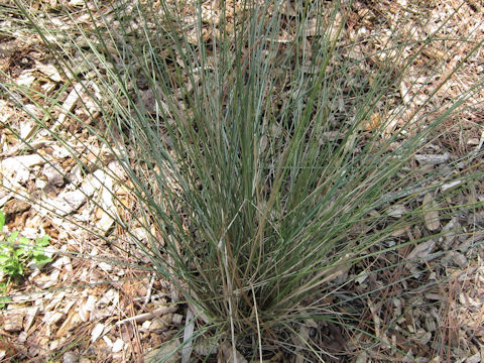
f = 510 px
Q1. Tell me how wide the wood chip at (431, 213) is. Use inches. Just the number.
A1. 0.8

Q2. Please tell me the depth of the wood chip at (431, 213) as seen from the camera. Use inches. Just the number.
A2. 29.7

